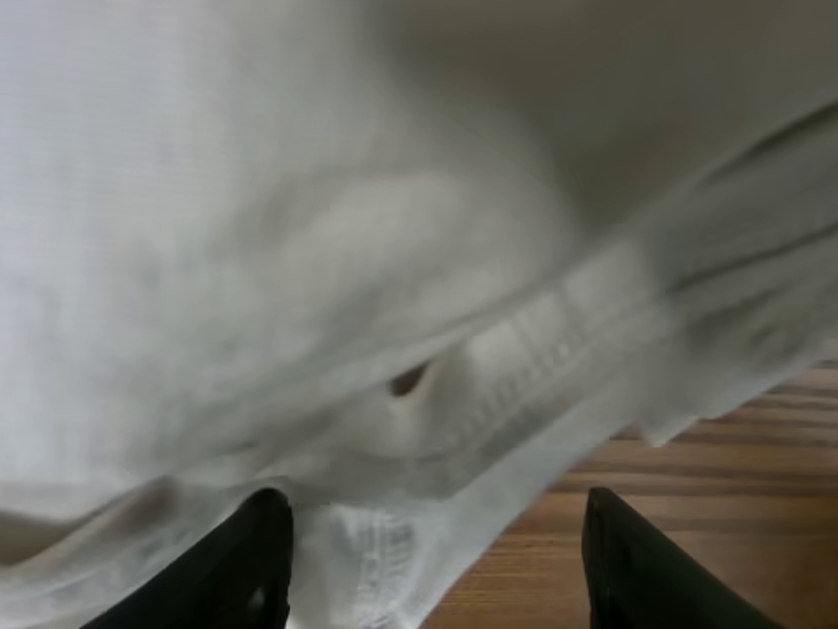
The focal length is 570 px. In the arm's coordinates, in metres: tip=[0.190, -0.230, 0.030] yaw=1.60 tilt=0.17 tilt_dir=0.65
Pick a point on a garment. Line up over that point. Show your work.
Garment: at (241, 203)
Going straight down, the gripper lands at: (420, 350)
Error right in the image: about -0.035 m
Error up in the image: about 0.038 m
Image right, in the arm's axes = (cos(yaw), sin(yaw)) = (cos(1.60), sin(1.60)) = (-0.029, 1.000)
Image up, in the arm's axes = (-sin(yaw), cos(yaw)) = (-1.000, -0.029)
Move = error right * image right + error up * image up = -0.035 * (-0.029, 1.000) + 0.038 * (-1.000, -0.029) = (-0.037, -0.036) m
Target = tip + move = (0.190, -0.230) + (-0.037, -0.036) = (0.153, -0.266) m
Distance to move = sqrt((-0.037)^2 + (-0.036)^2) = 0.052 m
Lined up to begin with (within 0.02 m)? 0.052 >= 0.02, so no
